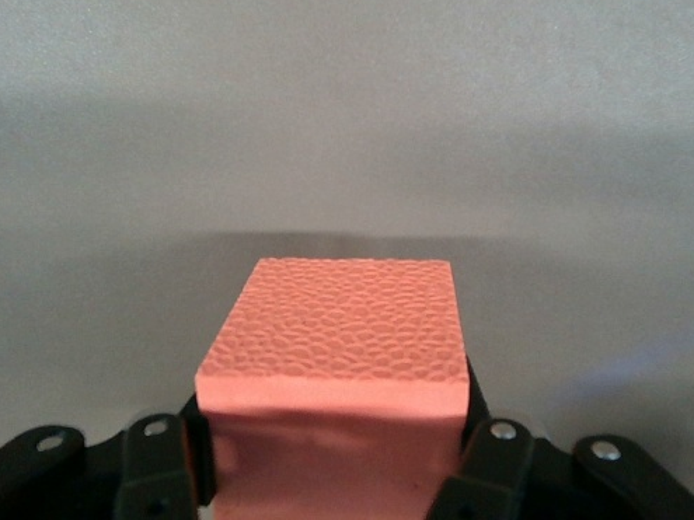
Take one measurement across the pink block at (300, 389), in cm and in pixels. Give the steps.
Actual size ≈ 5.8 cm
Edge pixels: (196, 389), (467, 389)
Size in the image = 467 - 196 = 271 px
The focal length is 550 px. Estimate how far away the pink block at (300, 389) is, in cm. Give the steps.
Distance = focal length · actual size / size in the image = 550 · 5.8 / 271 = 11.8 cm
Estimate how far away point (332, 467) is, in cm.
12.0
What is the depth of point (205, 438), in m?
0.12
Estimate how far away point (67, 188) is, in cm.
21.1
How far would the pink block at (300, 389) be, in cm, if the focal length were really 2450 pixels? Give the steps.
Distance = focal length · actual size / size in the image = 2450 · 5.8 / 271 = 52.4 cm
